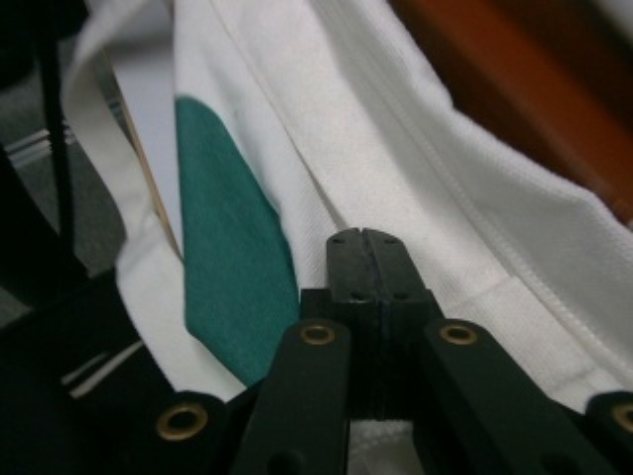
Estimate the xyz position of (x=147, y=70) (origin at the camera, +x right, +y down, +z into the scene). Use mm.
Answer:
(-79, -78, 202)

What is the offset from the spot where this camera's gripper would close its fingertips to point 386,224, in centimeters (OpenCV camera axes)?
(0.8, -1.0, 0.3)

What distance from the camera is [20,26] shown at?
0.771 feet

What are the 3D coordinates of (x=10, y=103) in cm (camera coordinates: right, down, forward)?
(-84.0, -36.7, 118.7)

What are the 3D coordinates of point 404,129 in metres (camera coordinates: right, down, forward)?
(0.025, -0.031, 0.121)

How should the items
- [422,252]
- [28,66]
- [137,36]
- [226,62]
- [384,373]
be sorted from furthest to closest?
1. [28,66]
2. [137,36]
3. [226,62]
4. [422,252]
5. [384,373]

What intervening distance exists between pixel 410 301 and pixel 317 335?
18 millimetres

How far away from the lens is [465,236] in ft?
0.353

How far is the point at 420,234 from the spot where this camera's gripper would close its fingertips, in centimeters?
1.8

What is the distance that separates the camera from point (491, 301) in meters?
0.096

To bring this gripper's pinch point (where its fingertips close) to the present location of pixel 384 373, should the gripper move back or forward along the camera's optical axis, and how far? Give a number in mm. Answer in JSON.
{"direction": "back", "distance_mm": 35}

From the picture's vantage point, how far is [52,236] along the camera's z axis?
375 millimetres

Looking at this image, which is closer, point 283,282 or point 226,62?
point 283,282

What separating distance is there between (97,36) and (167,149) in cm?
8.3

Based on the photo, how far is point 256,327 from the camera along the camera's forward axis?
4.11 inches

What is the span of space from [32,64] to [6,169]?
109mm

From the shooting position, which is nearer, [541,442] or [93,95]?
[541,442]

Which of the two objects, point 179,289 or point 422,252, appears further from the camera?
point 179,289

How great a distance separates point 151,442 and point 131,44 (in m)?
0.209

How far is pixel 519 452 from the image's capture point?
4.7 cm

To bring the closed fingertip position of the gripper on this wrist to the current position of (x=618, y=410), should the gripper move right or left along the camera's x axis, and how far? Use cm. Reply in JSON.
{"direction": "right", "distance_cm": 2.9}

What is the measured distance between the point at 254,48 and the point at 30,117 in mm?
1259

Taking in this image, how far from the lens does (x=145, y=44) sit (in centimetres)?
20.9

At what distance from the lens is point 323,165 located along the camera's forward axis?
12.9 cm

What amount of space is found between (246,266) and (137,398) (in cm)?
18.9

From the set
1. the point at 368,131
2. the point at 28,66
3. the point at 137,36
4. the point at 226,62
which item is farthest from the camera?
the point at 28,66

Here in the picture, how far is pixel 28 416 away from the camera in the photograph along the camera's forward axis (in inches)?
8.62
